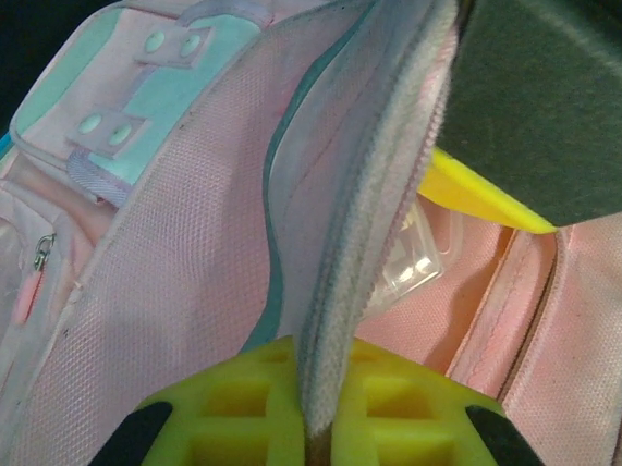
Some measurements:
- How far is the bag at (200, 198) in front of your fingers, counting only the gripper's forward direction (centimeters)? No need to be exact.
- 7 centimeters.
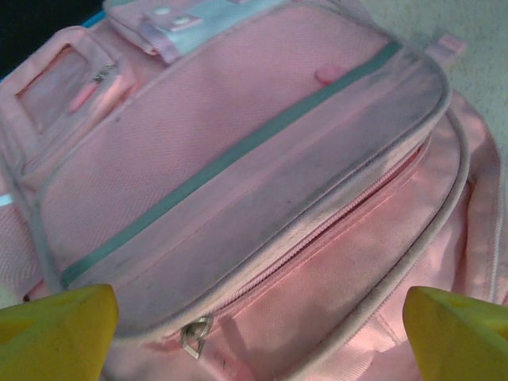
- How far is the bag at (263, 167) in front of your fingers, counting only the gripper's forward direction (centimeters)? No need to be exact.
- 7 centimeters.
